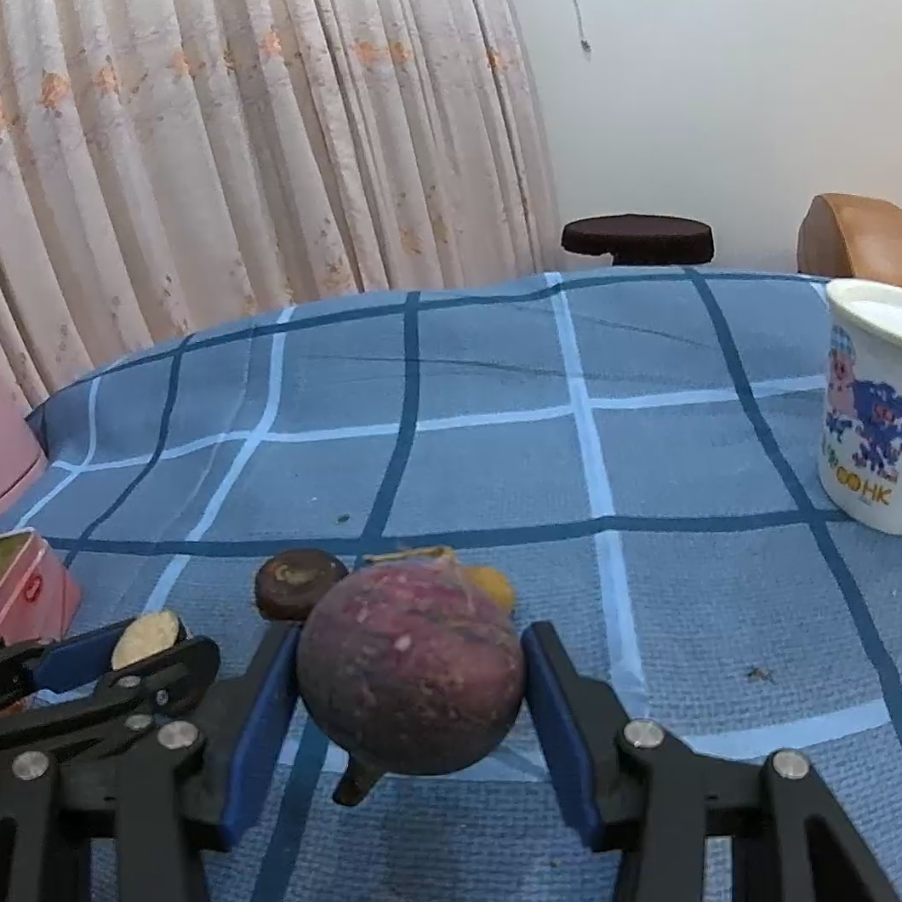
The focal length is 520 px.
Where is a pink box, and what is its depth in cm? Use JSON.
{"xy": [14, 572], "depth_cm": 20.2}
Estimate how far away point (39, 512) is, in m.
0.350
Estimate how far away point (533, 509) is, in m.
0.230
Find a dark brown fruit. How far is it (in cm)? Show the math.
Pixel: (293, 583)
Edges: (262, 615), (322, 551)
Size in pixels = √((322 − 262)² + (615 − 551)²) = 88 px
Real size ≈ 3.5 cm
Distance from the camera = focal length × real size / size in pixels = 520 × 3.5 / 88 = 20.7 cm
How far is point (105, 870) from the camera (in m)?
0.121
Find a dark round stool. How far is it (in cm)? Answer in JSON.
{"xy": [637, 241], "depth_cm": 156.1}
